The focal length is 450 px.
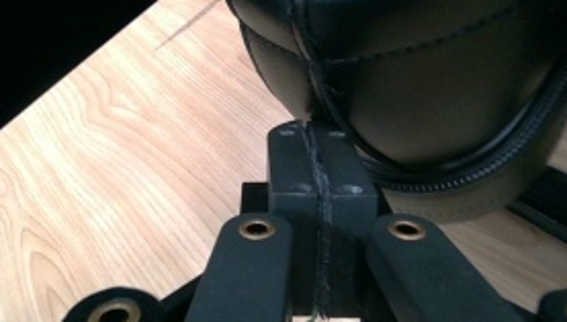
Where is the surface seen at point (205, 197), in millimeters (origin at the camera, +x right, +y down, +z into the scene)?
(-54, 25, 305)

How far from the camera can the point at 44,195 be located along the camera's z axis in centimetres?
36.1

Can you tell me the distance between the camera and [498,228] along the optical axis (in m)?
0.23

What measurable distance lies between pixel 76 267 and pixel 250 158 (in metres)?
0.14

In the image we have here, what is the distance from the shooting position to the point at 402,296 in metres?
0.06

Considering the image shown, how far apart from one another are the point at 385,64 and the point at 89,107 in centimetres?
38.1

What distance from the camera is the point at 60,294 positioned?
301mm

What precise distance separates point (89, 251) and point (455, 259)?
299 mm

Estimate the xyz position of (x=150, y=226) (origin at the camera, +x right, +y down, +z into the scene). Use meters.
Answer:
(-0.093, 0.045, 0.308)

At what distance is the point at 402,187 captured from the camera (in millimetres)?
119

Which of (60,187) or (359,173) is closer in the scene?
(359,173)

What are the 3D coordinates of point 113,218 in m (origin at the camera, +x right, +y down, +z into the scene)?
(-0.124, 0.042, 0.323)

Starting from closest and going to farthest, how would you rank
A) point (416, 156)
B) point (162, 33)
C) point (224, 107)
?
1. point (416, 156)
2. point (224, 107)
3. point (162, 33)

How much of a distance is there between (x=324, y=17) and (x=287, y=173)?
0.099ft

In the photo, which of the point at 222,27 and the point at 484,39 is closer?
the point at 484,39

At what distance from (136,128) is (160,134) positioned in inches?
1.16

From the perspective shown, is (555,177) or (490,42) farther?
(555,177)

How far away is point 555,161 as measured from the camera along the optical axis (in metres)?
0.24

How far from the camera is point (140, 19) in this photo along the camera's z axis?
462mm

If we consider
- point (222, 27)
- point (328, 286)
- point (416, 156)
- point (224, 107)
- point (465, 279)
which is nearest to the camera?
point (465, 279)

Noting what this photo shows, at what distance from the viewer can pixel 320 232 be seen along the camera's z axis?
8.3 cm

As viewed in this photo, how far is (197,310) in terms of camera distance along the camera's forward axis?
0.06 meters

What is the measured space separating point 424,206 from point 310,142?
45mm
